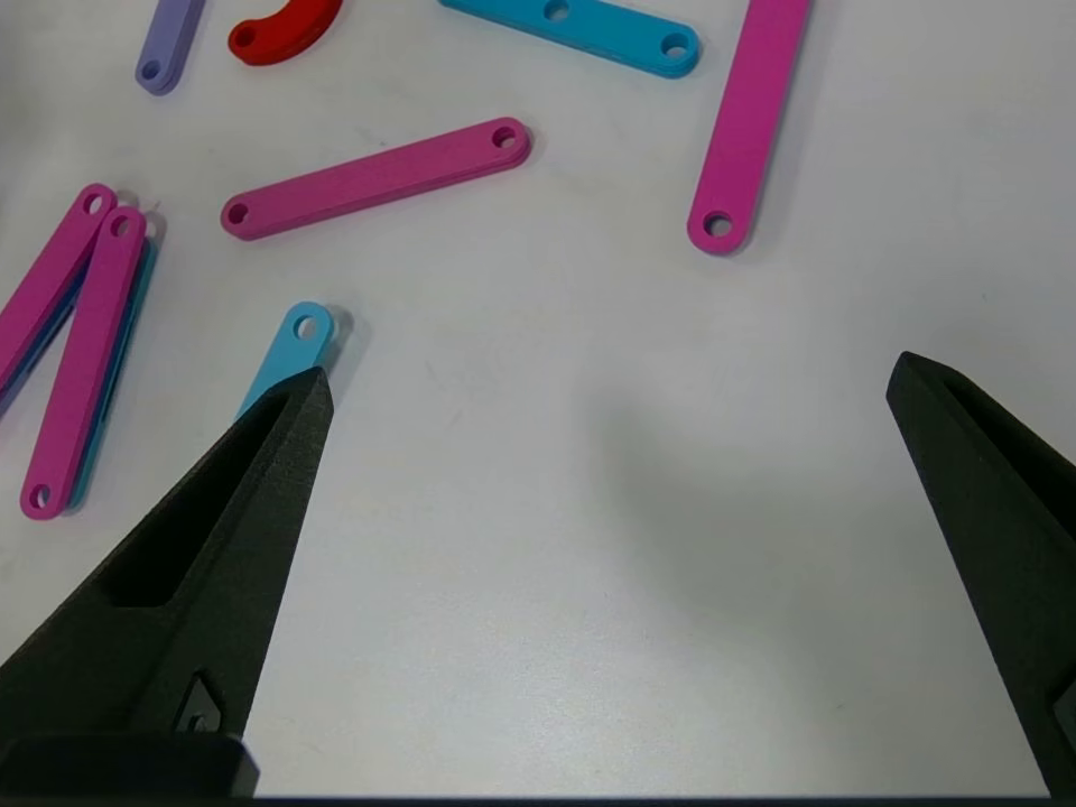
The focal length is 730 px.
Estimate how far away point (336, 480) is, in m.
0.263
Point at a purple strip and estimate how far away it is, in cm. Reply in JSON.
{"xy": [166, 39], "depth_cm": 32.2}
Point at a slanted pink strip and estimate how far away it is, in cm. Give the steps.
Pixel: (378, 177)
Opposite edges: (221, 223), (532, 135)
Apparent size = √((532 - 221)² + (223 - 135)²) = 323 px
Actual size ≈ 13.0 cm
Depth = focal length × actual size / apparent size = 730 × 13.0 / 323 = 29.4 cm
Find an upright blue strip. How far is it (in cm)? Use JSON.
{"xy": [291, 348], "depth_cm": 26.5}
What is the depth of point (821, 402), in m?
0.231
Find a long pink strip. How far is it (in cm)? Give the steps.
Pixel: (745, 124)
Opposite edges: (717, 115), (777, 131)
Apparent size = √((777 - 717)² + (131 - 115)²) = 62 px
Actual size ≈ 2.1 cm
Depth = focal length × actual size / apparent size = 730 × 2.1 / 62 = 24.7 cm
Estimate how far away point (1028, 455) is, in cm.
9.5
